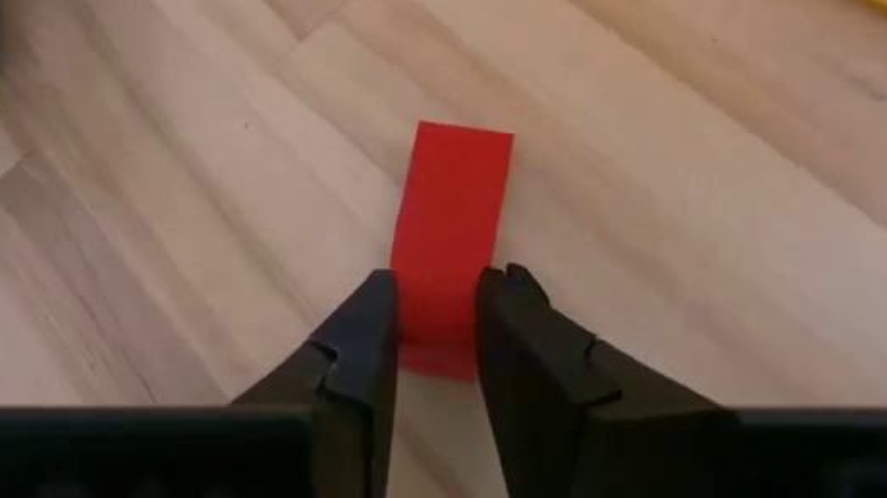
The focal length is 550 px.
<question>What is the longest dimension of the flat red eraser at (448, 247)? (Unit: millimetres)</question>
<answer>About 50 millimetres.</answer>
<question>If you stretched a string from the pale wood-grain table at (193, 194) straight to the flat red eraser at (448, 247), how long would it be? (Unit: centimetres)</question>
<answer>About 5.9 centimetres.</answer>
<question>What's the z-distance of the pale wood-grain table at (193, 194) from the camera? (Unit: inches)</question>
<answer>About 4.9 inches.</answer>
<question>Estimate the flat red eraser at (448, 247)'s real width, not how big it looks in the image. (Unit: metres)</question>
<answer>About 0.020 metres.</answer>
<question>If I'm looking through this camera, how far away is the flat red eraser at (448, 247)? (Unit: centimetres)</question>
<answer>About 10.8 centimetres.</answer>
